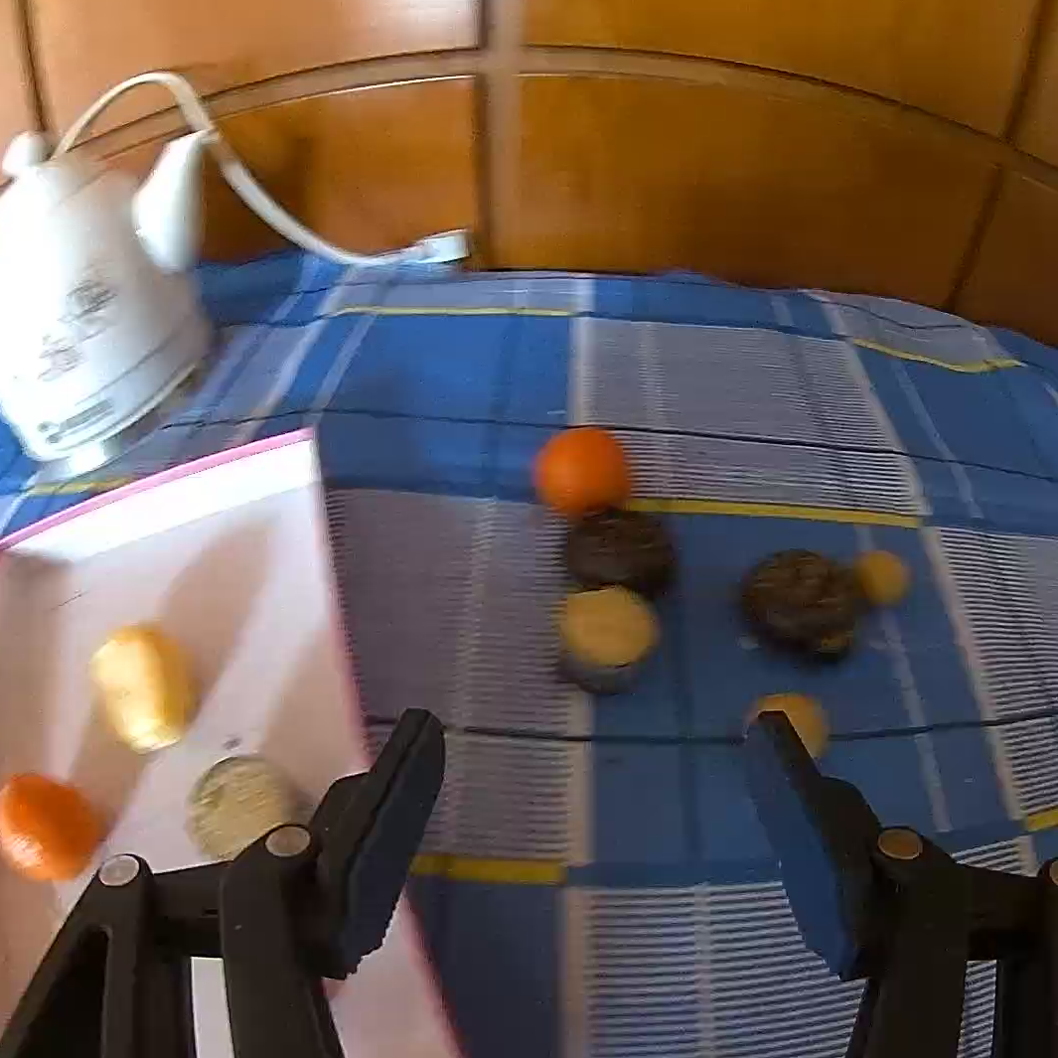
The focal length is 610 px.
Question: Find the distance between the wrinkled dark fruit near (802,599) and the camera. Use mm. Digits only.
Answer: 216

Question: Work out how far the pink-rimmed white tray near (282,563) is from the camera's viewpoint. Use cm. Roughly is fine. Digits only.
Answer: 23

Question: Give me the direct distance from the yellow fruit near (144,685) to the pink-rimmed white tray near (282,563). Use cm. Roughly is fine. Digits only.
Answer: 8

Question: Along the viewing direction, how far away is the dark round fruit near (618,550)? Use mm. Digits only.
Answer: 224

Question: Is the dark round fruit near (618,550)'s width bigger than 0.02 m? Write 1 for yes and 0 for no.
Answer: 1

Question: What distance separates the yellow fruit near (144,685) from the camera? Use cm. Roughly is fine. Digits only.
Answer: 16

